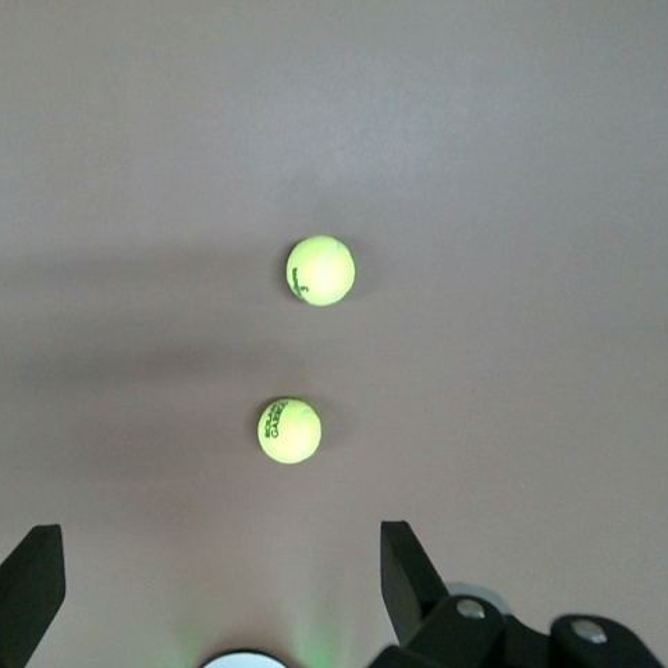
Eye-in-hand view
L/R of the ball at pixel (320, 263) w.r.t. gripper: Right.
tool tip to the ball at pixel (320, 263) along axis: 35.6 cm.
